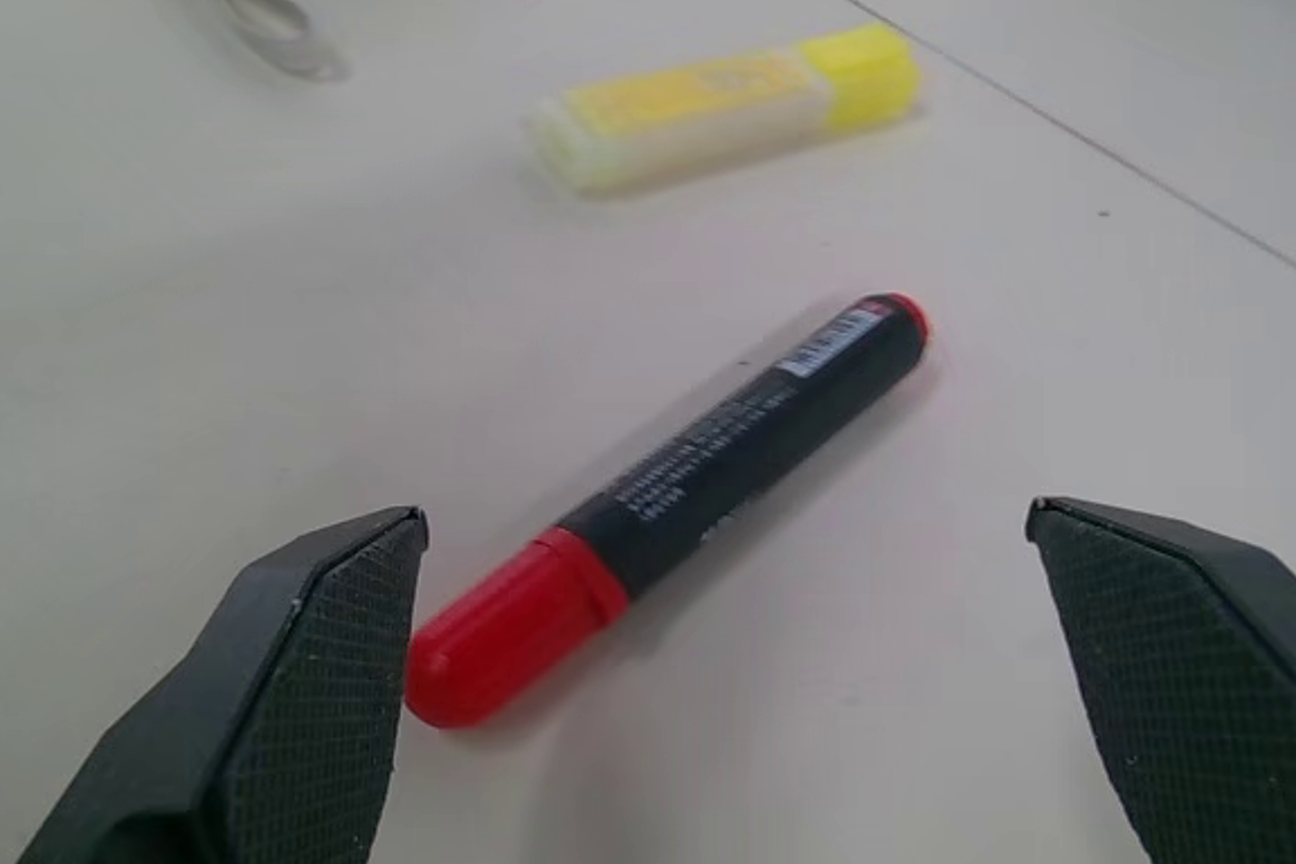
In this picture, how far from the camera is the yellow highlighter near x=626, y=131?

approx. 0.215 m

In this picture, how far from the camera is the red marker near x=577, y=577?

approx. 0.139 m

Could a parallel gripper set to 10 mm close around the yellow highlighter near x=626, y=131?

no

